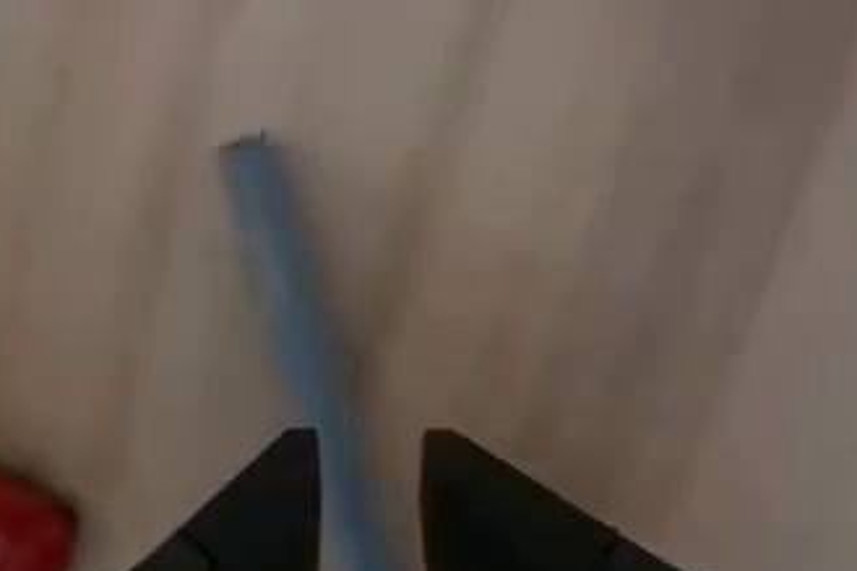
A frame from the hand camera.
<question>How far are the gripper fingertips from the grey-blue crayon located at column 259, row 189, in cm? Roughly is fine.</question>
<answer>4</answer>
